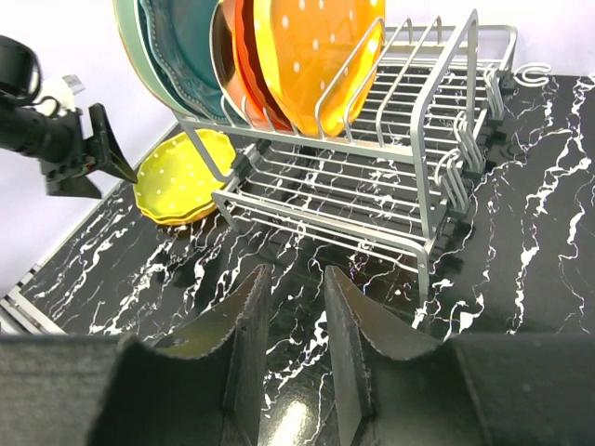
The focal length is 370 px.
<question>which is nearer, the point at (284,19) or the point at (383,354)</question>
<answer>The point at (383,354).</answer>
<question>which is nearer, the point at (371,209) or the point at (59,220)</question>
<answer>The point at (371,209).</answer>
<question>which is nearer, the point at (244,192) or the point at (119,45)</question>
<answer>The point at (244,192).</answer>
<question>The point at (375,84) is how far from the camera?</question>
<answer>680mm.</answer>
